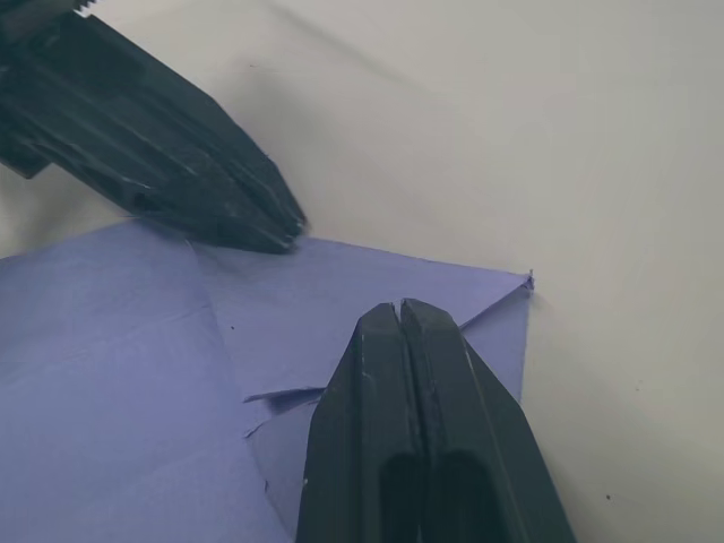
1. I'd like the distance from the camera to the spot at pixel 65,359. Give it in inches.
4.2 in
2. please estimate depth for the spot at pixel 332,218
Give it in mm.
125 mm
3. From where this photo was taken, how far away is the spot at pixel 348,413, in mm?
64 mm
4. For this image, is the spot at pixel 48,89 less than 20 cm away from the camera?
Yes
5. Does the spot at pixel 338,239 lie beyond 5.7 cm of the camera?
Yes
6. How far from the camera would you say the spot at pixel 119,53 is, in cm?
10.7 cm
